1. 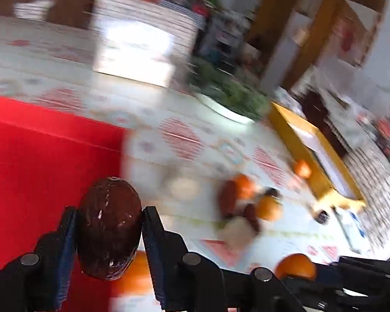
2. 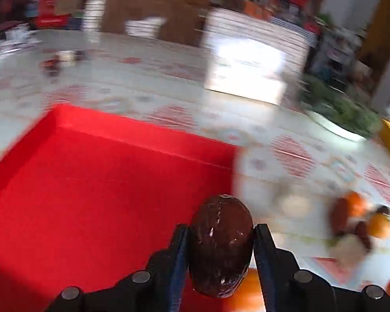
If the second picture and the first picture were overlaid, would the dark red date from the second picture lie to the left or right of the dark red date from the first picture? Right.
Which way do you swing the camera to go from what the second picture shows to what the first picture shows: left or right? Right.
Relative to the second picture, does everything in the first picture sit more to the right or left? Left.
